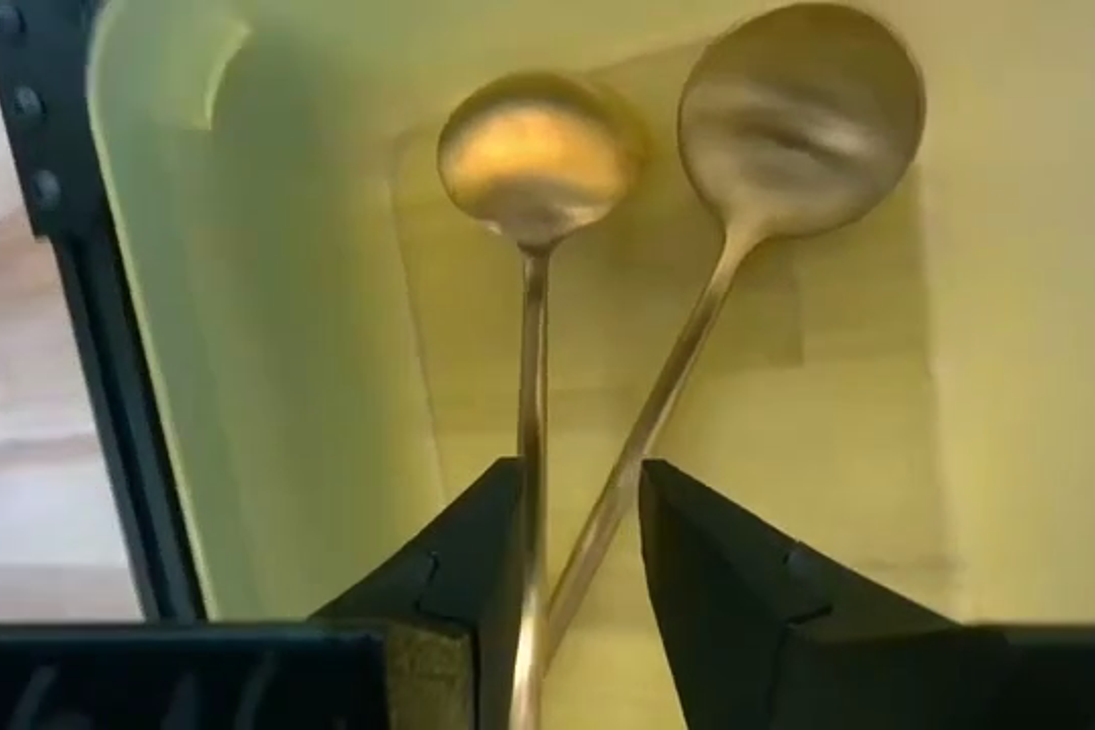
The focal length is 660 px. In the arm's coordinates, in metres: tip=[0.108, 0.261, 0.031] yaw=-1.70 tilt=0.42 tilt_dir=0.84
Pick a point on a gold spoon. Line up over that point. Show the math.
Gold spoon: at (804, 104)
Going straight down, the gripper lands at: (626, 440)
Offset right in the image ≈ 0.031 m
Offset up in the image ≈ 0.061 m
Image right, in the arm's axes = (cos(yaw), sin(yaw)) = (cos(-1.70), sin(-1.70)) = (-0.129, -0.992)
Image up, in the arm's axes = (-sin(yaw), cos(yaw)) = (0.992, -0.129)
Move = offset right * image right + offset up * image up = 0.031 * (-0.129, -0.992) + 0.061 * (0.992, -0.129) = (0.057, -0.039) m
Target = tip + move = (0.108, 0.261) + (0.057, -0.039) = (0.165, 0.222) m
Length of the move = sqrt(0.057^2 + (-0.039)^2) = 0.069 m
Lined up to begin with (within 0.02 m)? 0.069 >= 0.02, so no
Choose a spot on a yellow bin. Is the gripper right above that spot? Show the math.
Yellow bin: at (919, 414)
Going straight down, the gripper lands at: (626, 440)
Offset right in the image ≈ 0.055 m
Offset up in the image ≈ 0.009 m
Image right, in the arm's axes = (cos(yaw), sin(yaw)) = (cos(-1.70), sin(-1.70)) = (-0.129, -0.992)
Image up, in the arm's axes = (-sin(yaw), cos(yaw)) = (0.992, -0.129)
Move = offset right * image right + offset up * image up = 0.055 * (-0.129, -0.992) + 0.009 * (0.992, -0.129) = (0.002, -0.056) m
Target = tip + move = (0.108, 0.261) + (0.002, -0.056) = (0.110, 0.205) m
Length of the move = sqrt(0.002^2 + (-0.056)^2) = 0.056 m
Lined up (within 0.02 m)? 0.056 >= 0.02, so no
